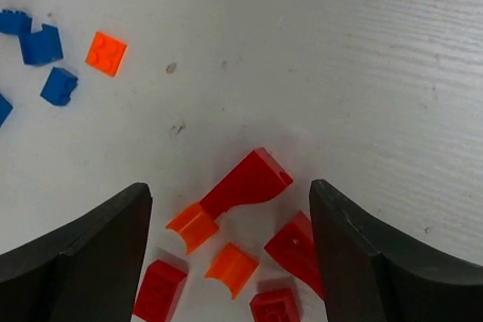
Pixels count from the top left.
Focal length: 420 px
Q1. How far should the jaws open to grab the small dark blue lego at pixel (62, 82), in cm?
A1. Around 1.2 cm, I'd say.

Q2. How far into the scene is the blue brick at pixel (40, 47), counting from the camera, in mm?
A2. Estimated at 197 mm.

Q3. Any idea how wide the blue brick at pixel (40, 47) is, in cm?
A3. It measures about 1.8 cm.

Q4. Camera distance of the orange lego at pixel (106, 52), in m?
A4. Depth: 0.192 m.

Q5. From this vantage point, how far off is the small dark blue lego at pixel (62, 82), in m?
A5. Maybe 0.194 m.

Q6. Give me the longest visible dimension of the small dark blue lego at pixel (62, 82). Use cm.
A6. Approximately 1.7 cm.

